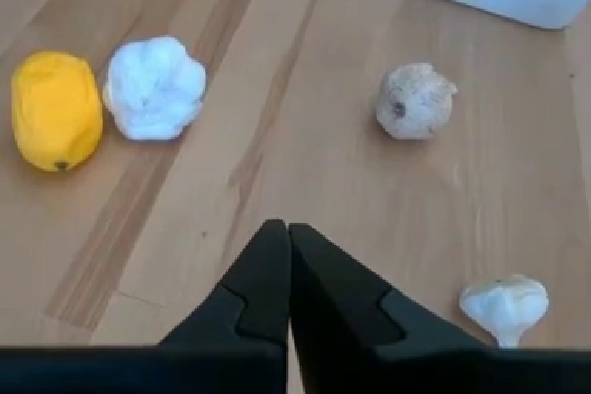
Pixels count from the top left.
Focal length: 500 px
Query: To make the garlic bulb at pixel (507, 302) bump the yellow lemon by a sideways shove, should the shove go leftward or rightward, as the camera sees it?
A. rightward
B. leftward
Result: B
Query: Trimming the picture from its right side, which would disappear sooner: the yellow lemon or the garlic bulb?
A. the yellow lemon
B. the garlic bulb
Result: B
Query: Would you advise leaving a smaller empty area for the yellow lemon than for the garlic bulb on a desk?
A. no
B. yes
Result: A
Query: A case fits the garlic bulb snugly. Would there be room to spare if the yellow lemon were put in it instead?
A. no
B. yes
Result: A
